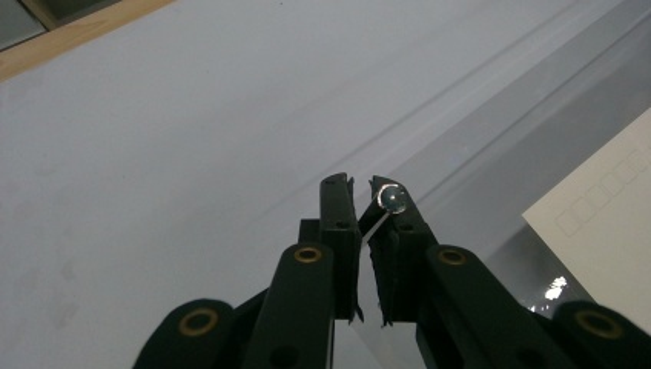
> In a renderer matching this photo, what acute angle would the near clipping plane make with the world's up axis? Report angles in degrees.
About 65°
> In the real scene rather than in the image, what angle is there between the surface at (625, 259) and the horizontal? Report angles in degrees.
About 2°
